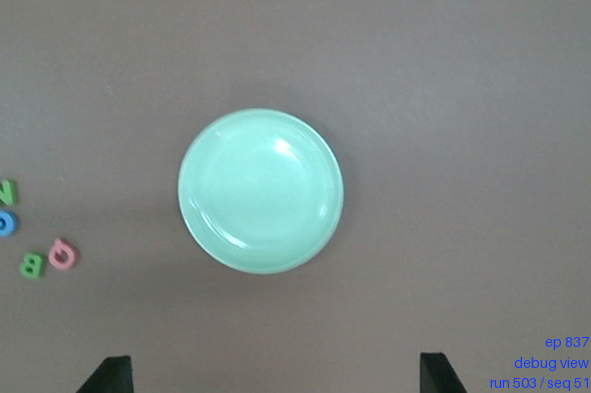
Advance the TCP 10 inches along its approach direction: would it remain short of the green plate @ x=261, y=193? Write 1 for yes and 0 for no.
1
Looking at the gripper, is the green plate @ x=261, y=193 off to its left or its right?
left
